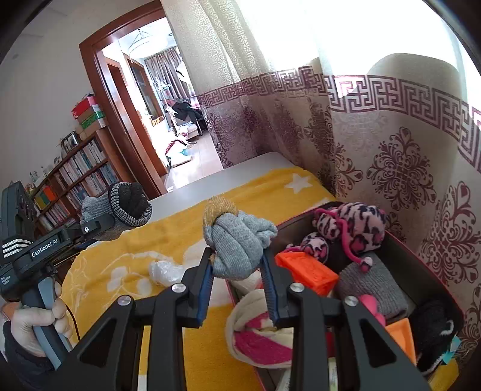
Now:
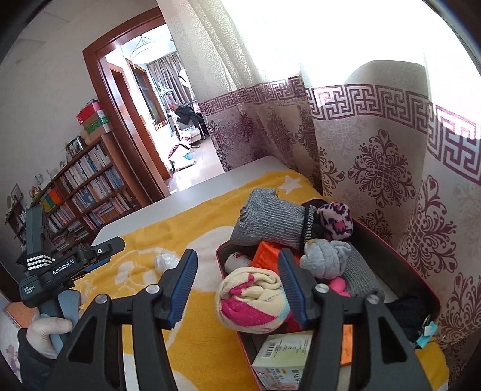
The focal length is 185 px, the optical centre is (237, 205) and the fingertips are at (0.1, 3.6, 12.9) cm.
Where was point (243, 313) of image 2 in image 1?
[264, 350]
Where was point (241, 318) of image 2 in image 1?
[261, 356]
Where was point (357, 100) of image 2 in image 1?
[380, 94]
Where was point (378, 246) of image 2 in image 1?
[401, 253]
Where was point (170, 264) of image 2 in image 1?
[167, 273]
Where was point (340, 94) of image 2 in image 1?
[363, 85]
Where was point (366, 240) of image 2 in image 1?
[389, 247]
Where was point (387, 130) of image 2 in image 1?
[409, 129]
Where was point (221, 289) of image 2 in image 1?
[234, 320]
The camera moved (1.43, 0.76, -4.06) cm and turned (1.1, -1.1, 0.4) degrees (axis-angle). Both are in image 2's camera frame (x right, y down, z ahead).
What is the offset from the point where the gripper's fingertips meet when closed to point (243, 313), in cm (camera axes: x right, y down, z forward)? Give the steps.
Match in image 1: (264, 350)
Lens distortion: too large to triangulate
Depth ≈ 12.7 cm
Right of the camera ≈ 0.5 cm
Down from the camera ≈ 8.5 cm
From the fingertips = (right, down, depth) − fingertips = (0.5, 8.5, 12.7) − (0.1, 3.6, 12.9) = (0.4, 4.9, -0.2) cm
If I closed now, would that point be between the fingertips? no
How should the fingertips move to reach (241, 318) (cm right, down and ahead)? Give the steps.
Match in image 1: (261, 356)
Lens distortion: too large to triangulate
Depth ≈ 12.5 cm
Right of the camera ≈ 0.4 cm
Down from the camera ≈ 8.9 cm
From the fingertips = (right, down, depth) − fingertips = (0.4, 8.9, 12.5) − (0.1, 3.6, 12.9) = (0.3, 5.3, -0.4) cm
If I closed now, would that point be between the fingertips? no
